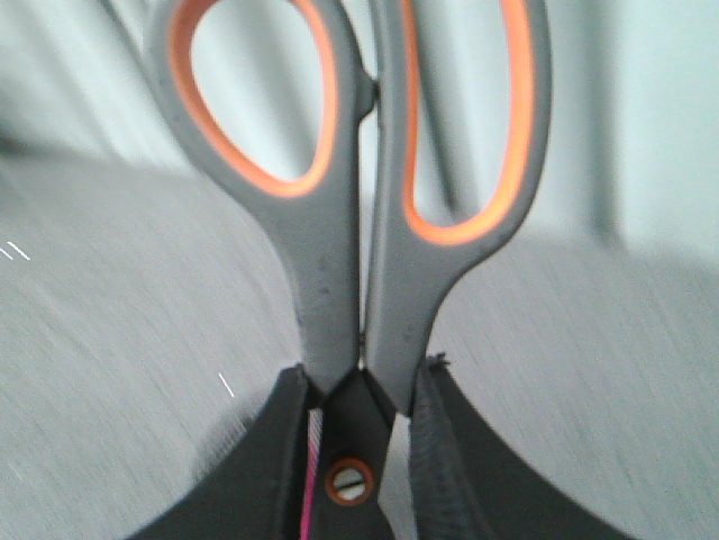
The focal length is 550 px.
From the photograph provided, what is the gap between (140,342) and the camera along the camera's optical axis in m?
0.485

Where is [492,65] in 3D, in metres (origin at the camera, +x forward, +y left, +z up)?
(0.421, -0.098, 0.146)

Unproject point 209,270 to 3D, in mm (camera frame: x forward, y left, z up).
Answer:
(539, 151, -12)

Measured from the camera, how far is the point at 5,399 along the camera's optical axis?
46.7cm

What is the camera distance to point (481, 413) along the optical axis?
365 millimetres

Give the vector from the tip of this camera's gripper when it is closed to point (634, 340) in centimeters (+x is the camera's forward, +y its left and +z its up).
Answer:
(26.1, -18.4, -2.4)

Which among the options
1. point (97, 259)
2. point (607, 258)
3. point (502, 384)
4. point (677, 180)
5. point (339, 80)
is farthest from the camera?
point (97, 259)

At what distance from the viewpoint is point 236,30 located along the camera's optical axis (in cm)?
52.0

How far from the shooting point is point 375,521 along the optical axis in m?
0.110

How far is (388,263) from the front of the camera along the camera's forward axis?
0.319ft

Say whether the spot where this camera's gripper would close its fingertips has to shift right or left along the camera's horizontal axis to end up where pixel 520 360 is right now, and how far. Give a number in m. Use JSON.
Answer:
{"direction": "right", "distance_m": 0.109}

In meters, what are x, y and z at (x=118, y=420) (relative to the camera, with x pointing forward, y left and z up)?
(0.424, 0.187, -0.123)

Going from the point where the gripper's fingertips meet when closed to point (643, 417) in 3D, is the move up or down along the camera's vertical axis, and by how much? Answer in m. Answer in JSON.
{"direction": "down", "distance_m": 0.065}

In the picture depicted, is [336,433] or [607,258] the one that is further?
[607,258]

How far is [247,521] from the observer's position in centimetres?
6.4

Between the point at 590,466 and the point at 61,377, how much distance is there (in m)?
0.418

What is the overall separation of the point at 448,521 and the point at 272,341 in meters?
0.383

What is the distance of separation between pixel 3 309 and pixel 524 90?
619 millimetres

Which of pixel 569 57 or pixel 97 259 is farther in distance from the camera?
pixel 97 259

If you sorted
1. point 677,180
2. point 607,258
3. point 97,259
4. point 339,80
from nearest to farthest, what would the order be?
point 339,80, point 677,180, point 607,258, point 97,259

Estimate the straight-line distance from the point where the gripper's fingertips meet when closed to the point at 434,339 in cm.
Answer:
30.6

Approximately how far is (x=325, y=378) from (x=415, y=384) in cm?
1.7

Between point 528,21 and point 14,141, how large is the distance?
959 mm

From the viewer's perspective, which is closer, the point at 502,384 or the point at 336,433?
the point at 336,433

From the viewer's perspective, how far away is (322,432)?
10.5 cm

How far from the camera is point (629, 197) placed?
1.457 feet

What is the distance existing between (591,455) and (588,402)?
3.6 cm
